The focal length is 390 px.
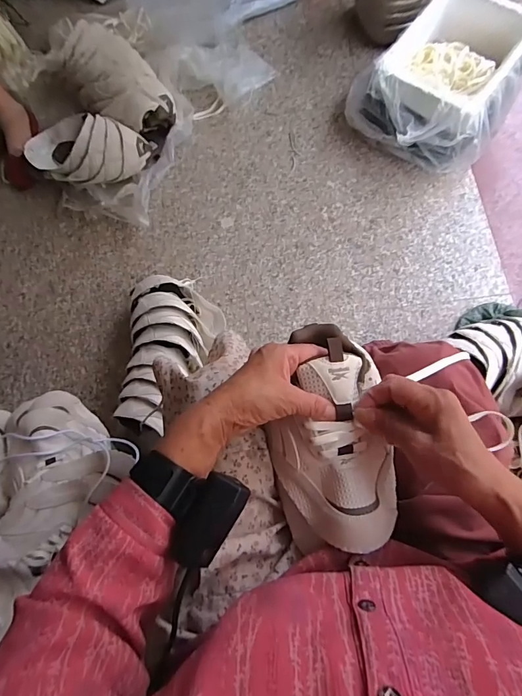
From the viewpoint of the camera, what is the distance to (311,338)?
42.3 cm

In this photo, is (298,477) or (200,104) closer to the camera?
(298,477)

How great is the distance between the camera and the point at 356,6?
109.5 centimetres

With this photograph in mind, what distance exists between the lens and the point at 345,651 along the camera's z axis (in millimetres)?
230

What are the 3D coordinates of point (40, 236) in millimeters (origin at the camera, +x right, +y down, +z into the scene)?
(-559, -282, 980)

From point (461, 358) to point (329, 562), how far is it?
0.848ft

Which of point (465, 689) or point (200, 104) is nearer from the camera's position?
point (465, 689)

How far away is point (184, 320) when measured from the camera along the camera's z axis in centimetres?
78.6

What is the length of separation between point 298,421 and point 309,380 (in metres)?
0.042

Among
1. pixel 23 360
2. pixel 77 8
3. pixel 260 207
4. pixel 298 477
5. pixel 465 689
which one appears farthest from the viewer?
pixel 77 8

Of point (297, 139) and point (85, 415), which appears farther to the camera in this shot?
point (297, 139)

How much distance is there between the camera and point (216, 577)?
375 mm

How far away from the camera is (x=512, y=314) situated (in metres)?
0.799

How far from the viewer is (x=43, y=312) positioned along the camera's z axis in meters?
0.913

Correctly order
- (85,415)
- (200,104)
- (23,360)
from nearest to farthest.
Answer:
1. (85,415)
2. (23,360)
3. (200,104)

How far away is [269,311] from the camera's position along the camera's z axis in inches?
35.32

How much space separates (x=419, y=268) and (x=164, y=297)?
23.12 inches

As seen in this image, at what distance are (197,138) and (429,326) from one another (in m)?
0.784

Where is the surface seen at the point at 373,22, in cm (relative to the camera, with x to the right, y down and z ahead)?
(30.5, -88.7, 105.3)

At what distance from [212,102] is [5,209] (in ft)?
2.052

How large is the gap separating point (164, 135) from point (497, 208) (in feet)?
2.839

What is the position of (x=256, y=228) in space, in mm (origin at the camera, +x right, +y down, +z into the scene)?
(-12, -296, 959)

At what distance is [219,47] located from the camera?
110.8cm
